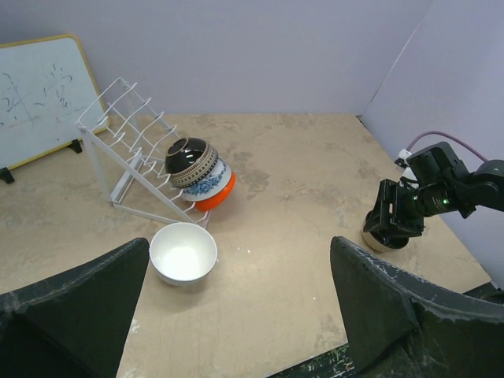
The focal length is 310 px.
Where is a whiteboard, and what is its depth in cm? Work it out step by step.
Location: (48, 87)
Opposite edges: (49, 38), (49, 152)
Size in the image = 152 - 38 = 114 px
True size ≈ 23.2 cm
Distance from the camera = focal length * true size / size in the image = 310 * 23.2 / 114 = 63.1 cm
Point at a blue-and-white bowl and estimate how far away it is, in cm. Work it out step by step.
Location: (217, 179)
Opposite edges: (190, 200), (229, 166)
Size in the image = sqrt((229 - 190)^2 + (200 - 166)^2) = 52 px
True size ≈ 10.3 cm
Distance from the camera = focal length * true size / size in the image = 310 * 10.3 / 52 = 61.4 cm
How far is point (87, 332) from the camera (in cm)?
9.5
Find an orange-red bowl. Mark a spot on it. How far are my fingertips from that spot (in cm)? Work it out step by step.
Where the fingertips would meet: pixel (239, 243), depth ≈ 14.8 cm
Orange-red bowl: pixel (205, 205), depth ≈ 62.1 cm
Ahead = object depth - fingertip depth = 62.1 - 14.8 = 47.3 cm
Right of the fingertips ≈ -9.3 cm
Down from the fingertips ≈ 0.2 cm
Total distance = sqrt(ahead^2 + right^2 + down^2) = sqrt(47.3^2 + (-9.3)^2 + 0.2^2) = 48.2 cm
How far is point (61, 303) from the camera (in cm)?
8.3
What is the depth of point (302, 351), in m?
0.549
